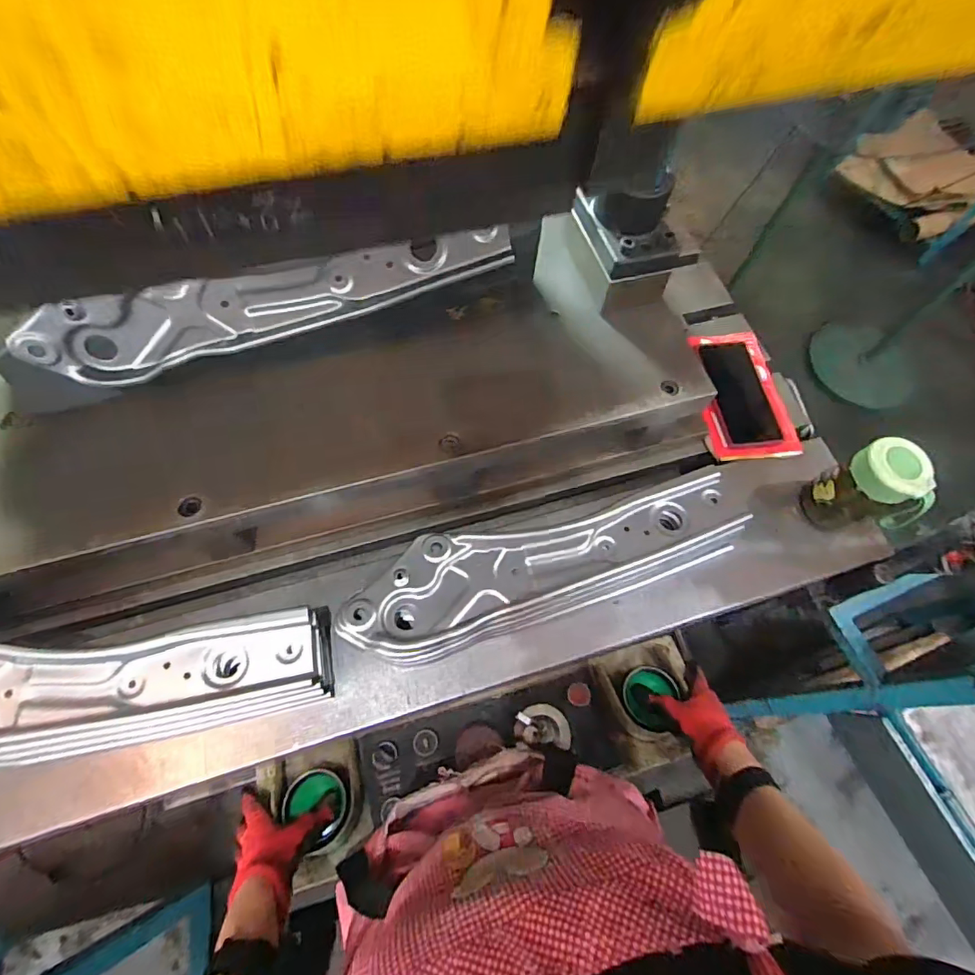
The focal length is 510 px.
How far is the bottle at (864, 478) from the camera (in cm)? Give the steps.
Endpoints: (799, 496), (935, 472)
Physical size ≈ 15.5 cm
Size in the image = √((935 − 799)² + (496 − 472)²) = 138 px
Depth = focal length × physical size / size in the image = 510 × 15.5 / 138 = 57.3 cm
